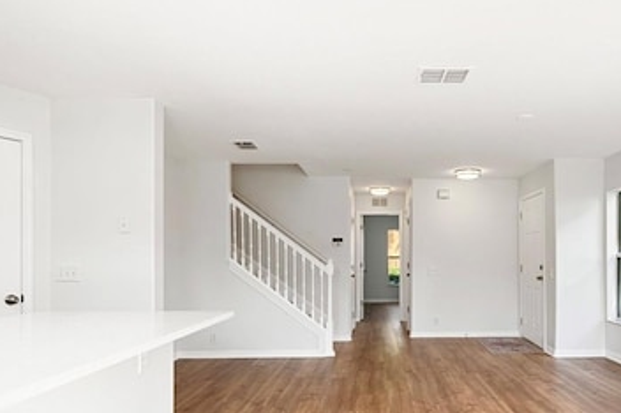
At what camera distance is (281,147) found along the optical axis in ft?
18.6

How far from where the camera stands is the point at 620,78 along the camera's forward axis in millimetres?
3191

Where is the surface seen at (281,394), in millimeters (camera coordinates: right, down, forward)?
(-244, 1737, 4533)

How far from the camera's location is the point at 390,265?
13.6 m

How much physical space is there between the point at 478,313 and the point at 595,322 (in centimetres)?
195

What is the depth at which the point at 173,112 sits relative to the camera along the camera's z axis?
4.45 metres

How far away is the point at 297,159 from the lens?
20.7 ft

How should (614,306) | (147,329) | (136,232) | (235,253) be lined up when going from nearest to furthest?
(147,329) → (136,232) → (614,306) → (235,253)

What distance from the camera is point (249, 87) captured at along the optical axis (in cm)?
373

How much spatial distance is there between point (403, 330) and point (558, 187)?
366 centimetres

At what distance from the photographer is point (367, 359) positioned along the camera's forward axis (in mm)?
6013

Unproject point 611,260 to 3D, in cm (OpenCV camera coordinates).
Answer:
(362, 64, 549)

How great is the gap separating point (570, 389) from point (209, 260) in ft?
14.5

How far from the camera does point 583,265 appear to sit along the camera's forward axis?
5.61 metres

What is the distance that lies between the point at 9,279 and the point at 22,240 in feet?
0.96

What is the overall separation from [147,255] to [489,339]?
5.09 m

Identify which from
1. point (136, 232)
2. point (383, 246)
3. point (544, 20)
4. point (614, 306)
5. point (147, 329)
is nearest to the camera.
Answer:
point (147, 329)

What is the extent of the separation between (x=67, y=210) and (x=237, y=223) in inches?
111

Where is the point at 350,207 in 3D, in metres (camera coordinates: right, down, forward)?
(0.66, 0.04, 7.69)

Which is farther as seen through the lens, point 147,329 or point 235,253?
point 235,253

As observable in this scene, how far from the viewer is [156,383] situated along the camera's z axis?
2719 millimetres

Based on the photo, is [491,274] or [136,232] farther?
[491,274]

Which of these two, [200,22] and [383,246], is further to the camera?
[383,246]
